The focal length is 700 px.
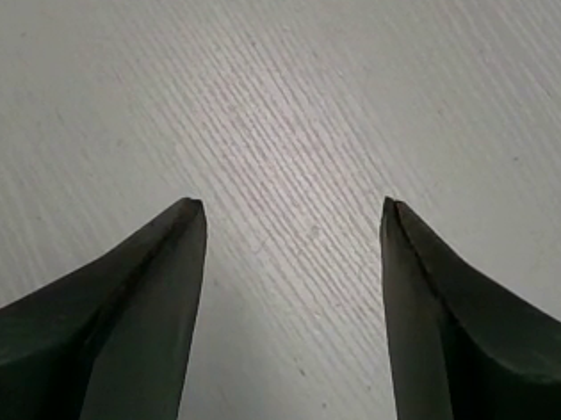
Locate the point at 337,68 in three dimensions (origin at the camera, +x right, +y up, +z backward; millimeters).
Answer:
(23, 57, -276)

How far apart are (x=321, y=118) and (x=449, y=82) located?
0.057 metres

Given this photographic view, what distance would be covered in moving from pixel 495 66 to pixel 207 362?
16.5 cm

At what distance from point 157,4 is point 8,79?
0.206 feet

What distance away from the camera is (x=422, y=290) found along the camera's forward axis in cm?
9.6

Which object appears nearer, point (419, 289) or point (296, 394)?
point (419, 289)

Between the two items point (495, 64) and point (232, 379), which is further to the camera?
point (495, 64)

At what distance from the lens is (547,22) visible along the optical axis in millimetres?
290

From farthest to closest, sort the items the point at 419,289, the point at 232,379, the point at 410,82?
1. the point at 410,82
2. the point at 232,379
3. the point at 419,289

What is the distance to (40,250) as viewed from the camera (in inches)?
10.06

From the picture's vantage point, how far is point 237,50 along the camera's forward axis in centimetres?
27.3

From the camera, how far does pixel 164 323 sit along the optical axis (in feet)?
0.377

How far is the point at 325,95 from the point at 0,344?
21.1cm

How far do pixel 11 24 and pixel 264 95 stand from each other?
10.0 cm

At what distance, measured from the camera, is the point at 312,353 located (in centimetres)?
26.2

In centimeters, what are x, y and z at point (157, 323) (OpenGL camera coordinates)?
(-1.9, -1.7, -11.0)

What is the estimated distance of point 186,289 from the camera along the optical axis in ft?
0.438

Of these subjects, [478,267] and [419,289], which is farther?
[478,267]

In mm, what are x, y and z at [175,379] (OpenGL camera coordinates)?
(-18, -29, -125)

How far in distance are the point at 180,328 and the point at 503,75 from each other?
20.6cm

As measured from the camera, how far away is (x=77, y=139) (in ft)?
0.859

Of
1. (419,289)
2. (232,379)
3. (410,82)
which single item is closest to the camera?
(419,289)

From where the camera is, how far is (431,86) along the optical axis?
0.280 metres
